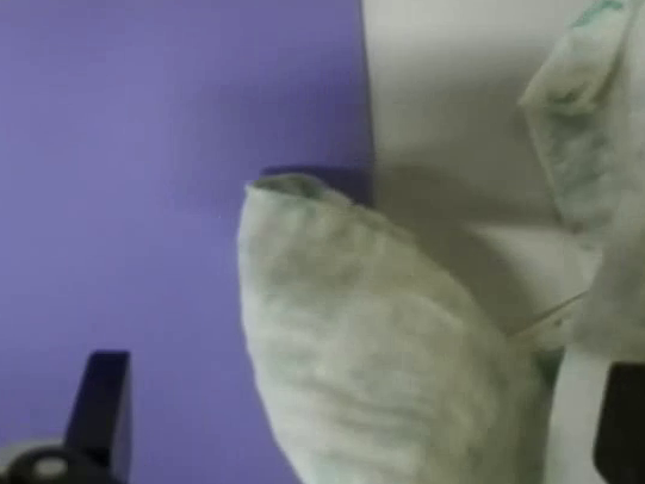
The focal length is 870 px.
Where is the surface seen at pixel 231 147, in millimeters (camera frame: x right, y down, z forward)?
(-24, -25, 233)

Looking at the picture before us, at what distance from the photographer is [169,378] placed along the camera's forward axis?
0.809 feet

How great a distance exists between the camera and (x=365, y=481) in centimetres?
19.1

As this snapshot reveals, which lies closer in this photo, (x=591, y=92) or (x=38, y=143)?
(x=591, y=92)

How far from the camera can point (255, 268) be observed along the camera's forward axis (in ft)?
0.69

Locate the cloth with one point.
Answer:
[392,368]

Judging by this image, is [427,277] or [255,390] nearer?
[427,277]

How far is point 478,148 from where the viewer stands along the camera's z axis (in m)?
0.23

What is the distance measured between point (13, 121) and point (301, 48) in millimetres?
81

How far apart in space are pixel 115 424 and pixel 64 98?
0.13 m

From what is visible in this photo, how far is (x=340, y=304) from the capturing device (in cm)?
20.5

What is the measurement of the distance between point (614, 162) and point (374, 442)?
8.3cm

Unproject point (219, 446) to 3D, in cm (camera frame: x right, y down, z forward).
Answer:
(-3.0, 5.9, 25.0)

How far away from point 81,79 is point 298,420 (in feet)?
0.36

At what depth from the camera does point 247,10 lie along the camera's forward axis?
0.740 feet

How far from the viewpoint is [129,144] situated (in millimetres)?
234

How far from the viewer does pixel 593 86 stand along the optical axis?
213 millimetres

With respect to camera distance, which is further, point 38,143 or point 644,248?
point 38,143
